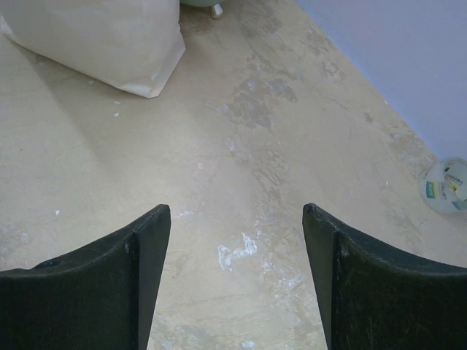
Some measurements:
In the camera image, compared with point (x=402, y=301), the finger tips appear higher.
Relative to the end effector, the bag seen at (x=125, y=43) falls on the left.
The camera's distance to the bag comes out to 35.2 cm.
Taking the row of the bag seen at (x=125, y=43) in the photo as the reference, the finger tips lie below it.
